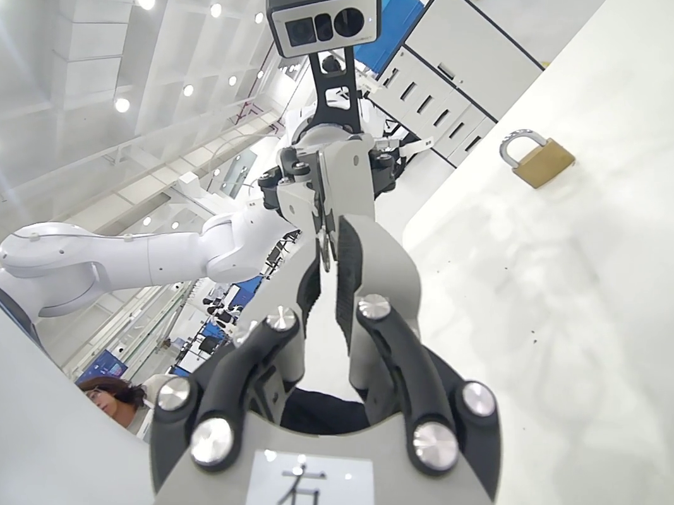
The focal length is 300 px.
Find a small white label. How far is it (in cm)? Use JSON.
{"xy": [294, 492], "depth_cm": 4.8}
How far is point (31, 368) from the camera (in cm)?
31.2
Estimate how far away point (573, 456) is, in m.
0.15
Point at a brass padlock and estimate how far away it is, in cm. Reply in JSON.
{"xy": [550, 158], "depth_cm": 27.7}
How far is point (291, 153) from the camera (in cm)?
20.3
